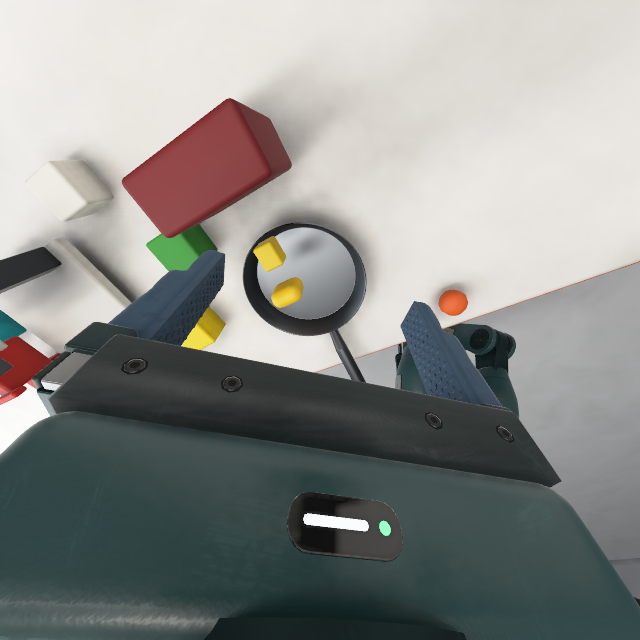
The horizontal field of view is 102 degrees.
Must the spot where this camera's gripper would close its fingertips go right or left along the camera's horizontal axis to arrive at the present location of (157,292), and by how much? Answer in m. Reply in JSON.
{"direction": "left", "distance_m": 0.062}

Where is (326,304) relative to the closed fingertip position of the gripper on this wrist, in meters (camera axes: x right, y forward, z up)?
(0.011, 0.282, 0.010)

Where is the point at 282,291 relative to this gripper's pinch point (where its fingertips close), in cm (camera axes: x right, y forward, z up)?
(-4.3, 13.9, 1.6)

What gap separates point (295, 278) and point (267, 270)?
0.03m

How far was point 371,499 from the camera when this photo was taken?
0.05 meters

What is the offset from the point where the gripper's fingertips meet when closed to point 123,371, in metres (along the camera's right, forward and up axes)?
(-0.041, -0.098, -0.027)

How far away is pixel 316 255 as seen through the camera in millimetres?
388

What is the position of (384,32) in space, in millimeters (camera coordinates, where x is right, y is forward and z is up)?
(66, 262, 293)

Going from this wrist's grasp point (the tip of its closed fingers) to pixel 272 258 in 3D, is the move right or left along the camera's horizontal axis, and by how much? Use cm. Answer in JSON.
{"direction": "left", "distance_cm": 5.4}

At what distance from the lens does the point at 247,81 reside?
0.942ft

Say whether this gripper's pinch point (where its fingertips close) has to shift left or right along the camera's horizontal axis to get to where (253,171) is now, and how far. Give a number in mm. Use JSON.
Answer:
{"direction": "left", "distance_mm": 53}

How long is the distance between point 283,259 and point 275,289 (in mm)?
36

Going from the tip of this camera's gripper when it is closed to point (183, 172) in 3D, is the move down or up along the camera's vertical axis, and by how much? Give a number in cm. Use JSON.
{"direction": "up", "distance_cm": 10.2}

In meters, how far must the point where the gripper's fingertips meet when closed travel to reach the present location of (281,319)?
0.29

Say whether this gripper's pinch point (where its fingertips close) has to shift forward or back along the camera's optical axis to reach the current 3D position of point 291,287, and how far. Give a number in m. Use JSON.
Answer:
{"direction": "forward", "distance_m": 0.136}

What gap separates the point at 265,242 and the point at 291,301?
72mm

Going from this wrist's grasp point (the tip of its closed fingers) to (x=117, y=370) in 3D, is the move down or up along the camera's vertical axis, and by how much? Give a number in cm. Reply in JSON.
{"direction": "down", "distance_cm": 2.7}

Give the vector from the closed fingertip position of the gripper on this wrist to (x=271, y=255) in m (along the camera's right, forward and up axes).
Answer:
(-0.055, 0.137, 0.056)

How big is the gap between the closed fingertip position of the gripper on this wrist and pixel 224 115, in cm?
15.2

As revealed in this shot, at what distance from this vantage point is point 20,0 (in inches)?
10.26
